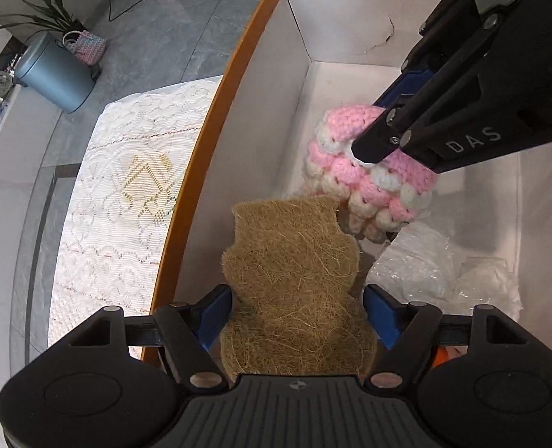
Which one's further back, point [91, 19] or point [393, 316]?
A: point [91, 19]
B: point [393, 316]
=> A
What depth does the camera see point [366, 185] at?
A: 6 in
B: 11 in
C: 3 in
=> A
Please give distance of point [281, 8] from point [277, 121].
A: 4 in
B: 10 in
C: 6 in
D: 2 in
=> A
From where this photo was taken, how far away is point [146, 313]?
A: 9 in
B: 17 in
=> A
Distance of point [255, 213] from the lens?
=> 6 in
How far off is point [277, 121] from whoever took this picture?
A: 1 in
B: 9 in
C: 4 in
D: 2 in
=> B
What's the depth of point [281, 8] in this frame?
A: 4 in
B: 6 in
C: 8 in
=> C
